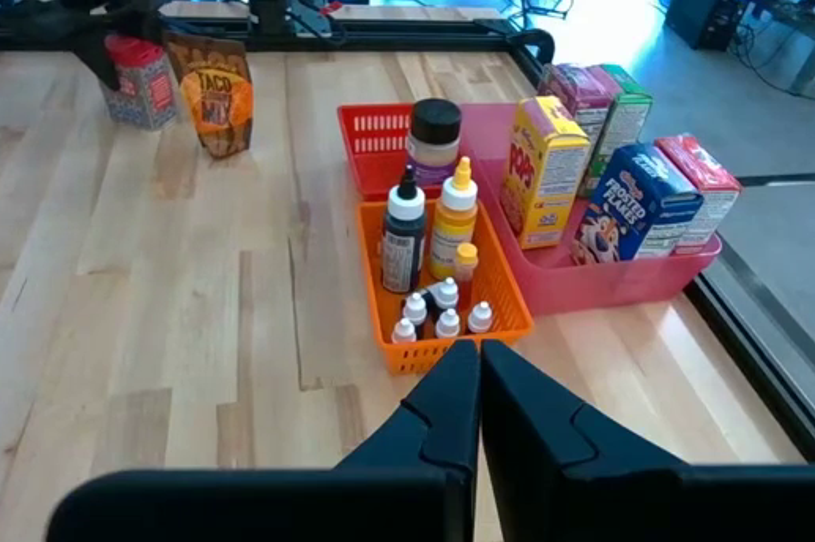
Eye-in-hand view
> If the blue carton located at column 643, row 205 were slid sideways to the nearer side edge of the photo, which edge would it reach, left or right? Format: JSON
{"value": "right"}
> Assuming x increases rightward, does the blue carton located at column 643, row 205 have a smaller x-coordinate than the image's centre pixel? Format: JSON
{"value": "no"}
